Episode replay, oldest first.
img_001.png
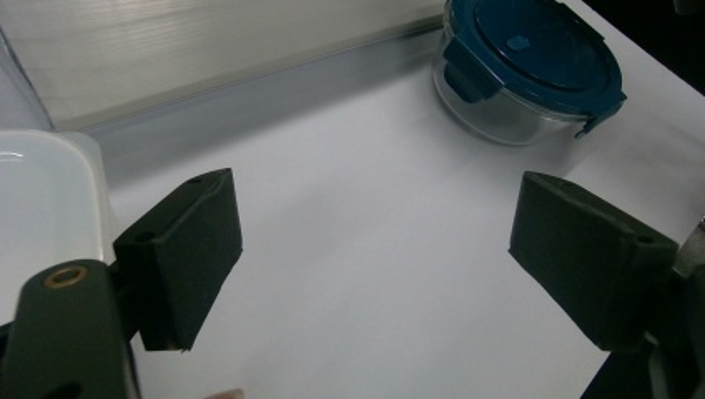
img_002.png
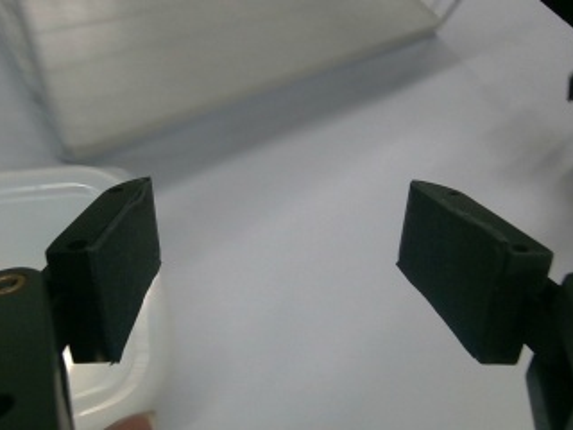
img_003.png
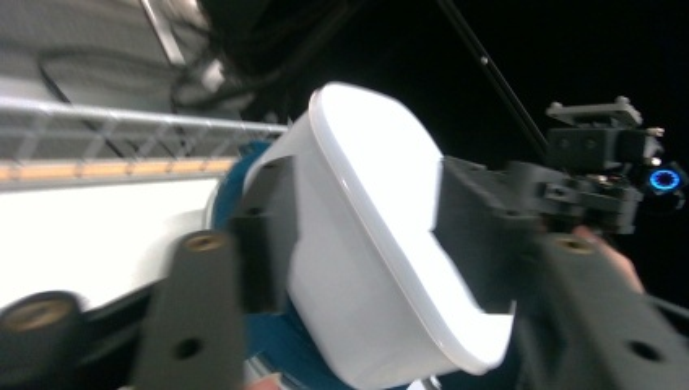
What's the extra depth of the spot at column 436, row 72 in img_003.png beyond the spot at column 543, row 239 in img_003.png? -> Depth difference is 45.6 inches.
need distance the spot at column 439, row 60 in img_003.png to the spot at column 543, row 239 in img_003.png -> Estimated: 50.0 inches.
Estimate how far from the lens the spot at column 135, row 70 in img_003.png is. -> Roughly 53.0 inches from the viewpoint.
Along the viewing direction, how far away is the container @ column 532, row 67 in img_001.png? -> Looks like 9.9 inches.
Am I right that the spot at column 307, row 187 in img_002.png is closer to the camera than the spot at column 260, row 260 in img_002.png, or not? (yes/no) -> No
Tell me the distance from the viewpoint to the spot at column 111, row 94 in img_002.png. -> 10.0 inches, roughly.
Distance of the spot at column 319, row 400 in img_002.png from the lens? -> The depth is 8.6 inches.
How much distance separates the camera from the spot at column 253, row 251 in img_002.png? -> About 9.8 inches from the camera.
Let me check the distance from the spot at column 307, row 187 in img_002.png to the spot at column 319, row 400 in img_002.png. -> 5.6 inches or so.
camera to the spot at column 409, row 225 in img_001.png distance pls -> Somewhere near 9.7 inches.
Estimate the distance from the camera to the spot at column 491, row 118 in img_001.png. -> Estimated at 11.1 inches.
